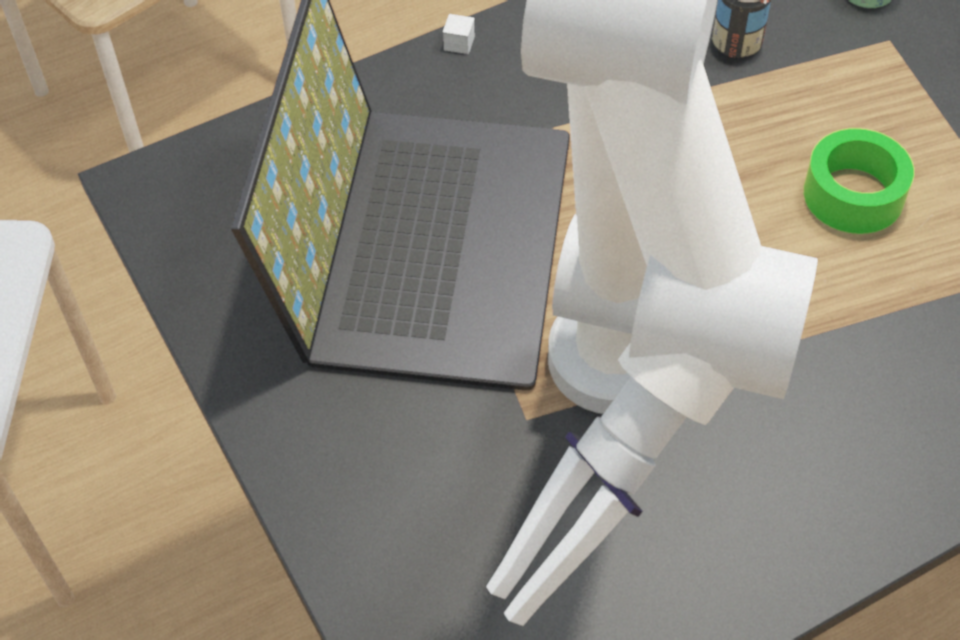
| proximity winner the laptop at <398, 226> vs pixel <240, 517> | The laptop at <398, 226> |
| how much farther pixel <121, 313> is than pixel <424, 214> | 1.1m |
| the block at <458, 34> range from camera | 1.7m |
| depth diff pixel <25, 204> - pixel <467, 131> | 1.1m |
| distance from camera to pixel <769, 243> | 1.6m |
| pixel <350, 286> distance to camera | 1.5m |
